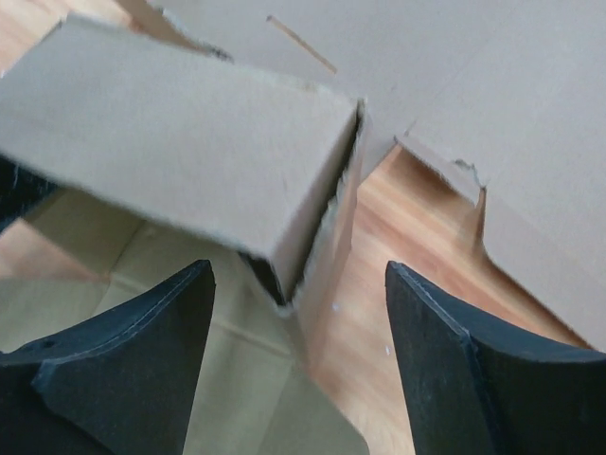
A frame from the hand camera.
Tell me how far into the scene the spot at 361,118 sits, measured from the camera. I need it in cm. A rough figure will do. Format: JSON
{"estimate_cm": 12}
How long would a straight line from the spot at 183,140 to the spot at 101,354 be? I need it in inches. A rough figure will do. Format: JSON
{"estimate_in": 2}
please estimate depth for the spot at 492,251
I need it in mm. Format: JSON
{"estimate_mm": 219}
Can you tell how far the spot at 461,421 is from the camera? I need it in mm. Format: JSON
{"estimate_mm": 80}
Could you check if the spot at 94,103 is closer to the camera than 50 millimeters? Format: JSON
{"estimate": false}
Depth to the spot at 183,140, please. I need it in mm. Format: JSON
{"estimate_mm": 106}
